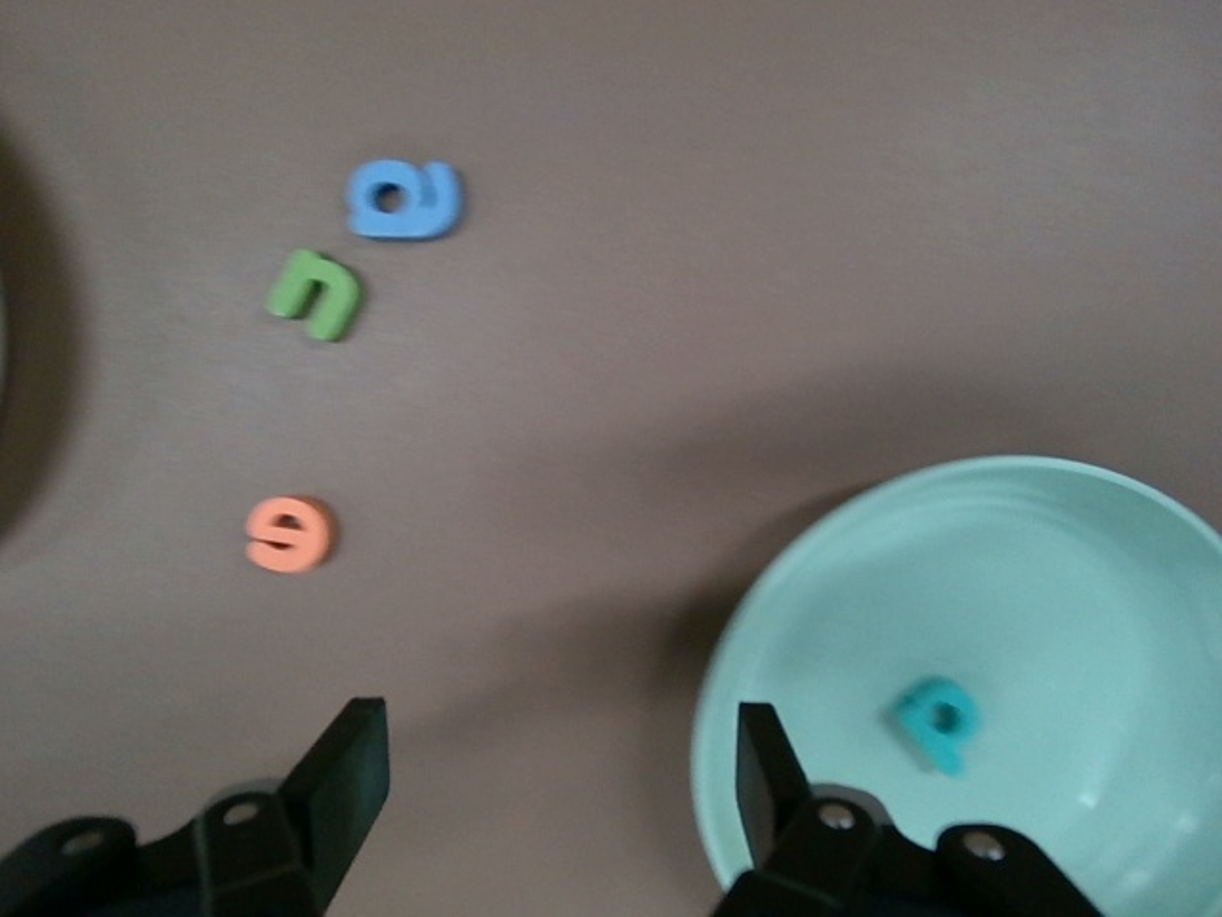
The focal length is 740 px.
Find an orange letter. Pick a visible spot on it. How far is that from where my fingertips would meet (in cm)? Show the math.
Where the fingertips would meet: at (567, 730), depth ≈ 16.4 cm
Orange letter: at (291, 533), depth ≈ 24.6 cm
Ahead = object depth − fingertip depth = 24.6 − 16.4 = 8.2 cm
Right of the fingertips ≈ -9.8 cm
Down from the fingertips ≈ -3.6 cm
Total distance = √(ahead² + right² + down²) = √(8.2² + (-9.8)² + (-3.6)²) = 13.3 cm
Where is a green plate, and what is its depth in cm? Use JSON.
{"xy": [1068, 574], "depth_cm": 25.5}
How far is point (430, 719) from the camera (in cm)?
26.2
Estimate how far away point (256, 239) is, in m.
0.244
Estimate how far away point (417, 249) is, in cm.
24.5
